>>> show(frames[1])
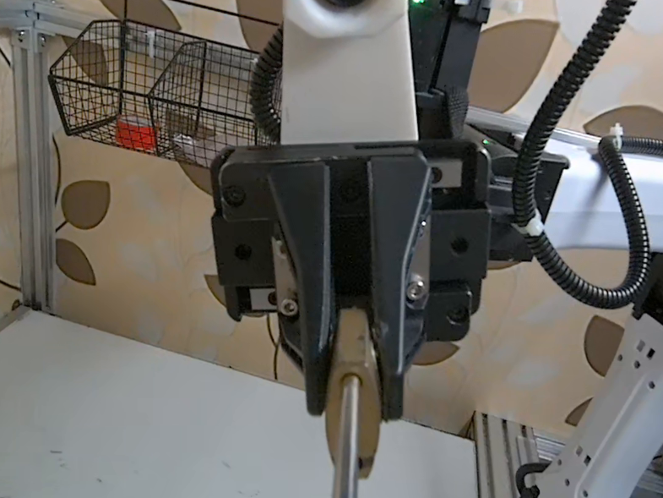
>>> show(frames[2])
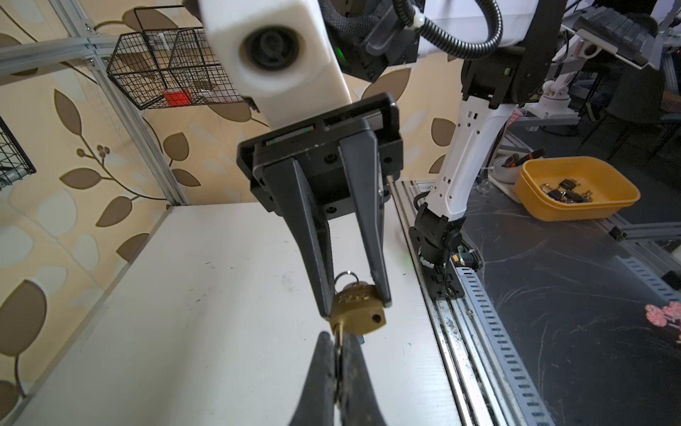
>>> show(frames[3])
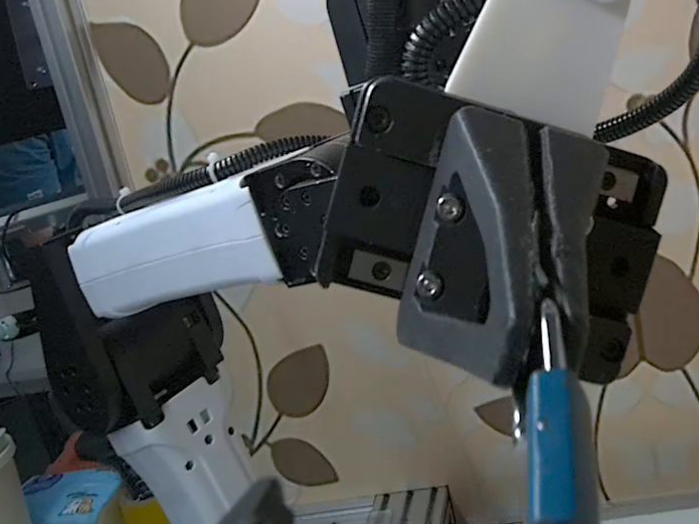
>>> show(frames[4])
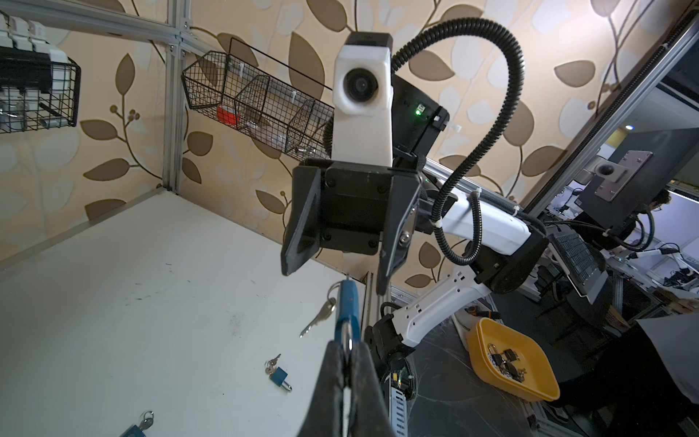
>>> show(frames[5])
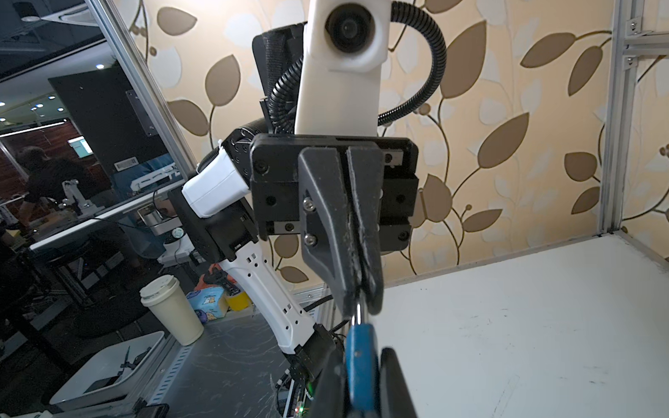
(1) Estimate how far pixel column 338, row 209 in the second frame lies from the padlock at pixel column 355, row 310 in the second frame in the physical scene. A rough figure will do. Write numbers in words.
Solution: Eight centimetres
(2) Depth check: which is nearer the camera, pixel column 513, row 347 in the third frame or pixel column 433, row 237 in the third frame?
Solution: Pixel column 513, row 347 in the third frame
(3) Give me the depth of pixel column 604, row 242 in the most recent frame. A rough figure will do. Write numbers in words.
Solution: Sixty-five centimetres
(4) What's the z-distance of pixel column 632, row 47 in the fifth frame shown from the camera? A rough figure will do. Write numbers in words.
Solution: Fifty-one centimetres
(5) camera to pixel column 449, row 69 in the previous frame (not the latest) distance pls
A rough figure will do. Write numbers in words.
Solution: Fifty-eight centimetres
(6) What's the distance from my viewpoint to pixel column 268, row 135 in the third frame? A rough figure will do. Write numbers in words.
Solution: Seventy-seven centimetres
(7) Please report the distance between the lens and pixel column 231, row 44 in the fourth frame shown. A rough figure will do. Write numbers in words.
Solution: Sixty-two centimetres
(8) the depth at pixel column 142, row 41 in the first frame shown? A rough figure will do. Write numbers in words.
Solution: Seventy-five centimetres
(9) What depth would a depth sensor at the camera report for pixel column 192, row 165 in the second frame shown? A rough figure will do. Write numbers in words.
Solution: Seventy-six centimetres
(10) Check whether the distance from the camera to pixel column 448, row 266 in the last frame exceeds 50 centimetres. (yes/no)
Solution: Yes
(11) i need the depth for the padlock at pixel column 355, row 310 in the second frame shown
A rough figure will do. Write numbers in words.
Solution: Ten centimetres
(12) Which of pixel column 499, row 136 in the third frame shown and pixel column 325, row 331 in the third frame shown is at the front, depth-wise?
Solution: Pixel column 499, row 136 in the third frame shown
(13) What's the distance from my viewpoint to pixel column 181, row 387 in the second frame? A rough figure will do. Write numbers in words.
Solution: Forty centimetres
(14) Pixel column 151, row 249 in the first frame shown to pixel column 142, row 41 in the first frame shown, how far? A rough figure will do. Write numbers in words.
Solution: Thirty centimetres
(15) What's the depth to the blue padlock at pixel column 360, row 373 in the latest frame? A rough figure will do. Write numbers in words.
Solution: Eight centimetres
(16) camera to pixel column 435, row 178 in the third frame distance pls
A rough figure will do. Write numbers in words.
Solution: Nineteen centimetres
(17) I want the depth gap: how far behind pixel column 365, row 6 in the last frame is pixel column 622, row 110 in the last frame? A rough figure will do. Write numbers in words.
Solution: Forty-six centimetres
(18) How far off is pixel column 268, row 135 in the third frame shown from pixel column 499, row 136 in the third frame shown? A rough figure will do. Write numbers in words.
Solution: Sixty-two centimetres
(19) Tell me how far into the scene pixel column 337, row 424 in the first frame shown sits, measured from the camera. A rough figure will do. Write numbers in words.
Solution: Twelve centimetres
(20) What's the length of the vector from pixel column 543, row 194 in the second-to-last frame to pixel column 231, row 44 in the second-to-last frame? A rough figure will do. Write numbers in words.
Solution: Eighty-eight centimetres
